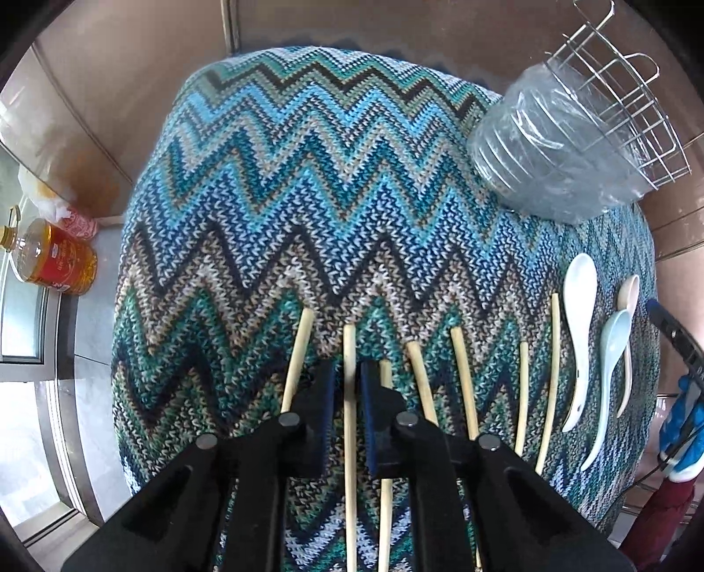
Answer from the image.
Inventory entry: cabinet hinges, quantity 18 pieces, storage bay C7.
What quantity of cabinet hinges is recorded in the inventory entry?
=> 18 pieces
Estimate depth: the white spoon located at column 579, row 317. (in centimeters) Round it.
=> 14 centimetres
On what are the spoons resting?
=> The spoons are resting on a knitted cloth with a zigzag pattern.
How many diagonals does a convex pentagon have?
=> A convex pentagon has five diagonals.
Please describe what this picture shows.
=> A black gripper is positioned above a surface covered with a multicoloured zigzag cloth, on which lie several wooden sticks, some spoons and a wire basket with clear plastic, while a bottle of amber liquid stands off to the left.
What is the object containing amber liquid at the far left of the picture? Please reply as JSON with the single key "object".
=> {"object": "bottle"}
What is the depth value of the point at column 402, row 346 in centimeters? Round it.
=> 13 centimetres
